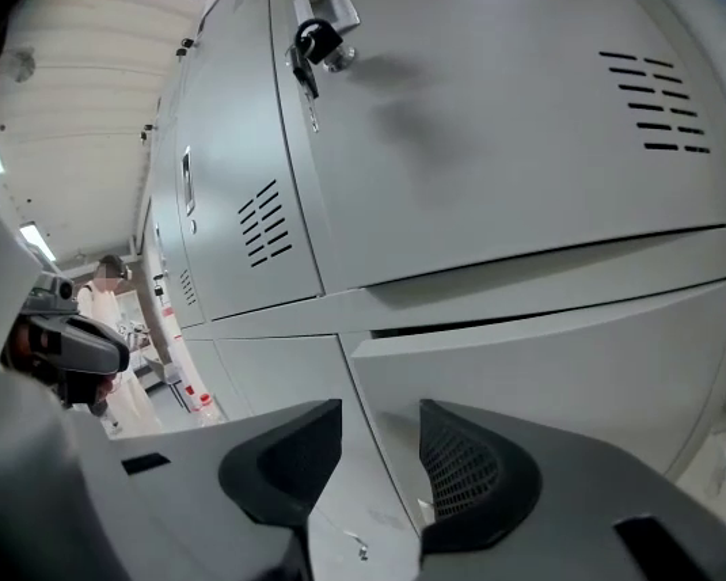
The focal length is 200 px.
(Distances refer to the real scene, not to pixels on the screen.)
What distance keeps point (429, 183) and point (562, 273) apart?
78mm

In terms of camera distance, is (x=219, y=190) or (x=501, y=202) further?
(x=219, y=190)

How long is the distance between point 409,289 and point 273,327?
0.150 m

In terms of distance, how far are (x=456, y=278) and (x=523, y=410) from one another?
3.58 inches

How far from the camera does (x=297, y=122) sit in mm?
129

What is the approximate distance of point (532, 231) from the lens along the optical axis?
7.0 centimetres

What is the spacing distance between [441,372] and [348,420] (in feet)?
0.431

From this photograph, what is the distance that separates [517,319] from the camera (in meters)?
0.091

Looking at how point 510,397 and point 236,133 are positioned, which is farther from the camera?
point 236,133

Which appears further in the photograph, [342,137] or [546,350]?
[342,137]

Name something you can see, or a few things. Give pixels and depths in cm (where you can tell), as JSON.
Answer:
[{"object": "door", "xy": [548, 359], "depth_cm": 6.6}, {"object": "padlock", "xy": [308, 42]}]

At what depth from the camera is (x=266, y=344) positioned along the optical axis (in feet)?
0.715

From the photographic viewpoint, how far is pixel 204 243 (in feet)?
0.821

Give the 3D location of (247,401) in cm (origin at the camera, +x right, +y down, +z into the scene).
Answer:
(-20.4, 18.9, 31.1)

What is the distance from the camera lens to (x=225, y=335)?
277mm

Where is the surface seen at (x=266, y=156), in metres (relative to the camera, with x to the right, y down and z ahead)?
(-0.084, -0.114, 0.153)

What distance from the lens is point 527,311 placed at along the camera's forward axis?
85 millimetres

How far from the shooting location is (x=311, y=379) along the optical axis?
0.192 m
